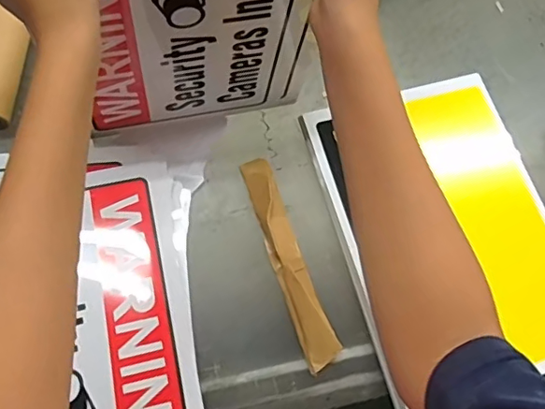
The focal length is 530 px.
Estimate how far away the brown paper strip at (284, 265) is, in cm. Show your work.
Endpoints: (254, 160), (328, 365)
Real size ≈ 25.4 cm
Size in pixels = √((328 − 254)² + (365 − 160)²) = 218 px
Distance from the camera = focal length × real size ÷ size in pixels = 530 × 25.4 ÷ 218 = 61.8 cm
